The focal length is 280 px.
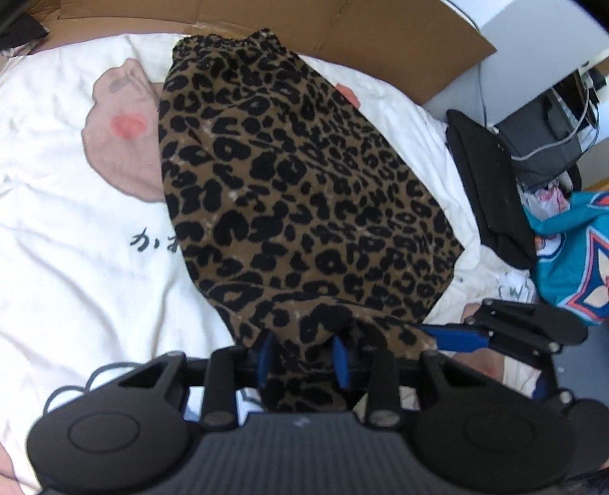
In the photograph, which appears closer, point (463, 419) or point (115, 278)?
point (463, 419)

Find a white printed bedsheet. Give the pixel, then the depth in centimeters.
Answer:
(76,248), 16.0 centimeters

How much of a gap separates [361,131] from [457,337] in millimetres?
265

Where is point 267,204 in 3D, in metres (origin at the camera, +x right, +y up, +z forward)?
(-0.026, 0.052, 0.233)

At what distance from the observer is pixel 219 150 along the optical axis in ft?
0.726

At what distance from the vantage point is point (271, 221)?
232 mm

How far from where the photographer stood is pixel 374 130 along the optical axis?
327 mm

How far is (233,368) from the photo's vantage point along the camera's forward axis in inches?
3.41

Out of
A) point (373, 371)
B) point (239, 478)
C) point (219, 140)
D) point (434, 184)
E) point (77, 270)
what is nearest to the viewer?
point (239, 478)

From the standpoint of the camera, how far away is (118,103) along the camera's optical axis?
0.196 metres

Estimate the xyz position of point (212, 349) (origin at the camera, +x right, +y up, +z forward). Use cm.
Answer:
(-6.5, -6.2, 20.0)

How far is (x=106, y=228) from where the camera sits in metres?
0.178

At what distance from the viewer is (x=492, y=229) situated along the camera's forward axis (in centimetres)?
39.3

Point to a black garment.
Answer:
[487,190]

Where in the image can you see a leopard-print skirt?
(304,190)

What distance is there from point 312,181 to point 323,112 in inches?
4.47

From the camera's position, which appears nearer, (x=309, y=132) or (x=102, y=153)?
(x=102, y=153)

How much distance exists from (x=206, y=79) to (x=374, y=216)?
0.751 feet

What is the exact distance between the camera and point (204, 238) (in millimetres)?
197

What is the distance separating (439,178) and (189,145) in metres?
0.379
